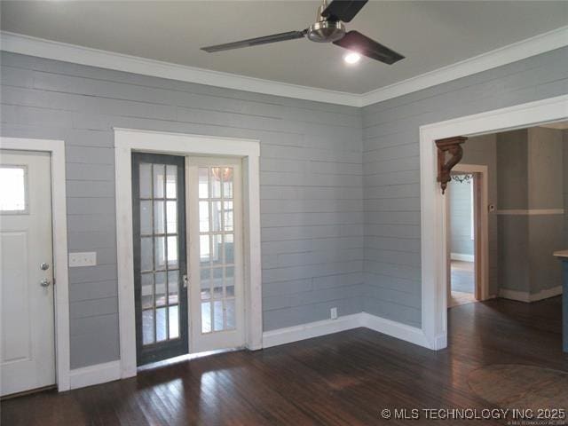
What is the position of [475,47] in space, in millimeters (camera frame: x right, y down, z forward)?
(1660, -1437, 3412)

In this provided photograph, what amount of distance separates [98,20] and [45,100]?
876 millimetres

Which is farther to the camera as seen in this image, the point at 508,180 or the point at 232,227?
the point at 508,180

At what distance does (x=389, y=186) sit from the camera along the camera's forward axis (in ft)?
15.1

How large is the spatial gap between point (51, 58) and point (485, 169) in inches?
236

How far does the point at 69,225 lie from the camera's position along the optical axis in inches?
131

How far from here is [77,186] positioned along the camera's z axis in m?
3.36

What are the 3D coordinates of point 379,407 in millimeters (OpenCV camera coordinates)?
(726, 1482, 2990)

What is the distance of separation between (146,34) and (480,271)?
5783mm

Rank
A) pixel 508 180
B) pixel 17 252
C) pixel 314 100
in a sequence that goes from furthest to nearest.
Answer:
pixel 508 180
pixel 314 100
pixel 17 252

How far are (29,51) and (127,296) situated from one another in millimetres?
2185

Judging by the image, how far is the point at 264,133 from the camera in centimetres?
429

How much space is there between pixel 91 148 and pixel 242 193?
1.54m

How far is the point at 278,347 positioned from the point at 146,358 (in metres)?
1.35

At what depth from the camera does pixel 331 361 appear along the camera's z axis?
3885 millimetres

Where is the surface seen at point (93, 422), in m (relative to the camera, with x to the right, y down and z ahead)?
(-1.37, 1.50, 2.83)

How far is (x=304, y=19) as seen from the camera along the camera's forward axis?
2.87m

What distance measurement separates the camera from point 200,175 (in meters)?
4.07

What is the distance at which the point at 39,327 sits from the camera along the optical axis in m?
3.29

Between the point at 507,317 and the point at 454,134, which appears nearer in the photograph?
the point at 454,134

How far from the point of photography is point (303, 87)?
445 cm

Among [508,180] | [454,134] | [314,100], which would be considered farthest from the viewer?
[508,180]

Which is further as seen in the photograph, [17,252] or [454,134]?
[454,134]
